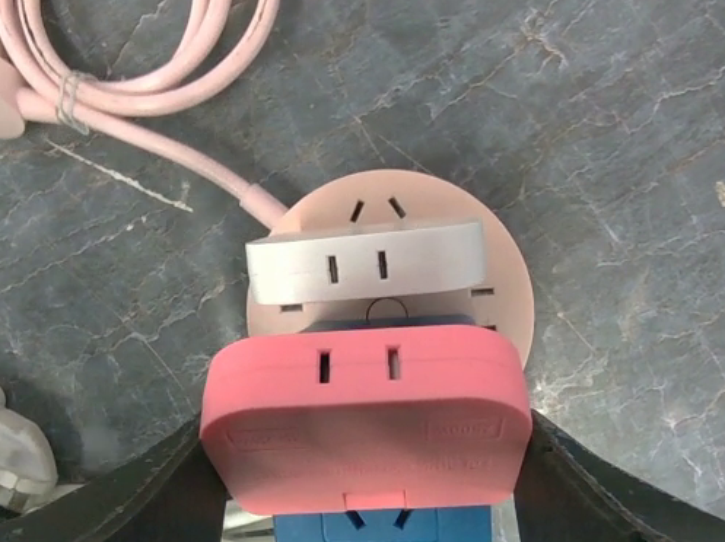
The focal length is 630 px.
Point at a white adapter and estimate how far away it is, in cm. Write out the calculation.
Position in the image: (397, 260)
Endpoints: (249, 273), (485, 251)
Span in pixels = sqrt((485 - 249)^2 + (273 - 251)^2) = 237 px
Real span ≈ 6.1 cm
Depth = focal length * real span / span in pixels = 630 * 6.1 / 237 = 16.2 cm
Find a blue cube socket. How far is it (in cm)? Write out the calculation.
Position in the image: (397, 533)
Endpoints: (276, 540), (490, 531)
Span in pixels = sqrt((490 - 276)^2 + (540 - 531)^2) = 214 px
Real span ≈ 6.2 cm
Depth = focal length * real span / span in pixels = 630 * 6.2 / 214 = 18.3 cm
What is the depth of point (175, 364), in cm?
26.5
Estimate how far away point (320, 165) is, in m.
0.241
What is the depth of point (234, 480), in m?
0.131
